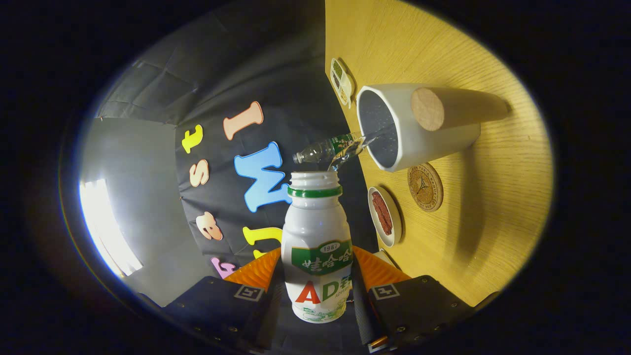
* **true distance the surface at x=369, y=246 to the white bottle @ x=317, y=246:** 816 millimetres
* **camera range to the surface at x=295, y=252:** 97 millimetres
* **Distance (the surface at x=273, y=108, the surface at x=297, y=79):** 244 millimetres
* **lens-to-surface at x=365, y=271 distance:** 93 millimetres
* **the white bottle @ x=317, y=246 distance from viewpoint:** 95 millimetres
